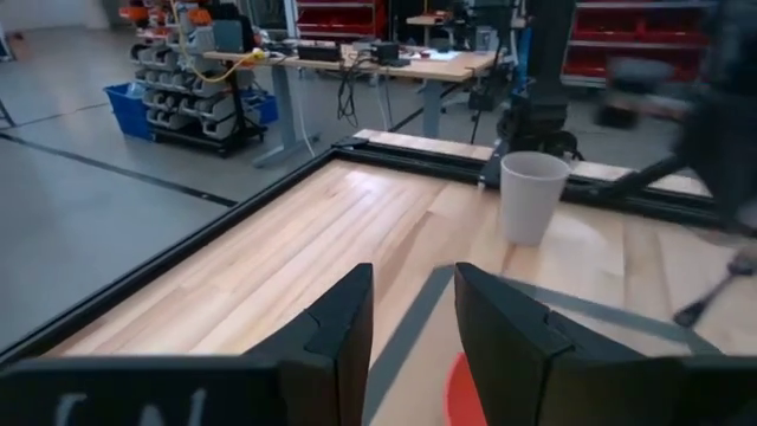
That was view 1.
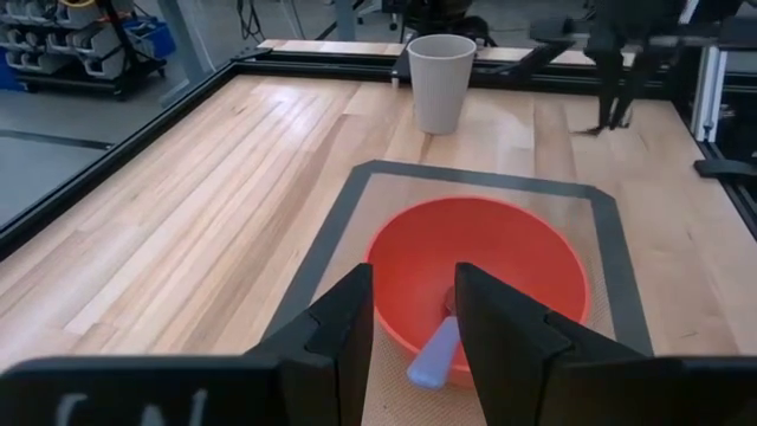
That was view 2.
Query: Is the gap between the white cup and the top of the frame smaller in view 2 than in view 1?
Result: Yes
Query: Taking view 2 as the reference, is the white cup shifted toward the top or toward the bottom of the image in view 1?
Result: Toward the bottom
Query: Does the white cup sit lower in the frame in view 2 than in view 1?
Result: No
